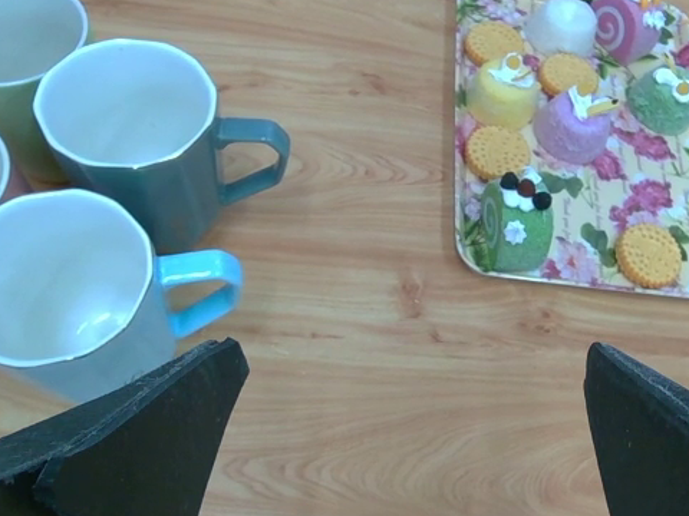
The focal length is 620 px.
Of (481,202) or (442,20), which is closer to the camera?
(481,202)

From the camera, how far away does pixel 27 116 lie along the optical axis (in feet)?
1.136

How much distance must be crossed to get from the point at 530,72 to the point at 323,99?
6.14 inches

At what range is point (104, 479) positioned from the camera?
9.0cm

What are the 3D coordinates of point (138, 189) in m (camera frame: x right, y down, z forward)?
(-0.100, -0.033, 0.319)

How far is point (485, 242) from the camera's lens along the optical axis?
1.318 feet

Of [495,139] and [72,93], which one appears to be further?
[495,139]

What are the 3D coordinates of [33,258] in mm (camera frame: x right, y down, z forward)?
(-147, 1, 312)

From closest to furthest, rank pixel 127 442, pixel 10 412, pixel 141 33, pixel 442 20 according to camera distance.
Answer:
pixel 127 442, pixel 10 412, pixel 141 33, pixel 442 20

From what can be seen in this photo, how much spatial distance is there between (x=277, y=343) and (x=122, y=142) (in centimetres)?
14.5

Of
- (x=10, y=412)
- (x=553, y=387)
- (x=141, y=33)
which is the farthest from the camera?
(x=141, y=33)

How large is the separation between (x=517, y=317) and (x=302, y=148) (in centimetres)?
19.2

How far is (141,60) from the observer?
339 millimetres

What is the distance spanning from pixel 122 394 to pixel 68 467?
0.030 m

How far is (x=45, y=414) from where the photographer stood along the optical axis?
355 millimetres

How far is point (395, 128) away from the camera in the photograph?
18.39 inches

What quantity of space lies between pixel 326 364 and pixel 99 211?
15.5cm

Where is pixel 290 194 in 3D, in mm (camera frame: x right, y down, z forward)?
(-35, -43, 433)

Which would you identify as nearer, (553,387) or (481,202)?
(553,387)

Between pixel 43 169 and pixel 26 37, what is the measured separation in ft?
0.251

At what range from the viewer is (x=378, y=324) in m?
0.392

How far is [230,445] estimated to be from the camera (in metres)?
0.352

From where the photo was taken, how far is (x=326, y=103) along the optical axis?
47.3 cm
